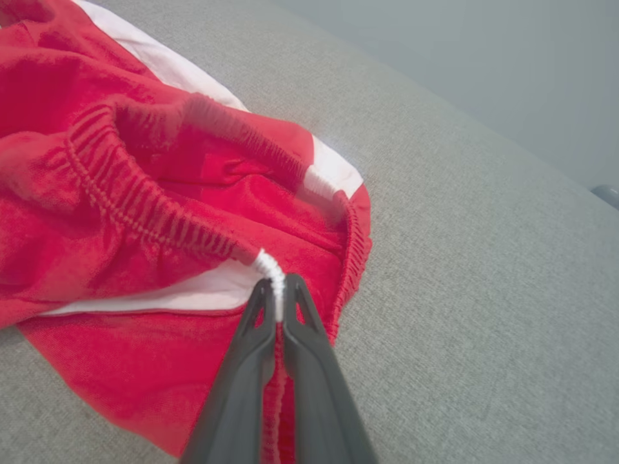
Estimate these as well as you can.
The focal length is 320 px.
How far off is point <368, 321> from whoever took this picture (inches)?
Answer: It's 6.3in away.
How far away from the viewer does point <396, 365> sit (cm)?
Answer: Looks like 15.4cm.
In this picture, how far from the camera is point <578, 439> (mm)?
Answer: Point <578, 439> sits about 162mm away.
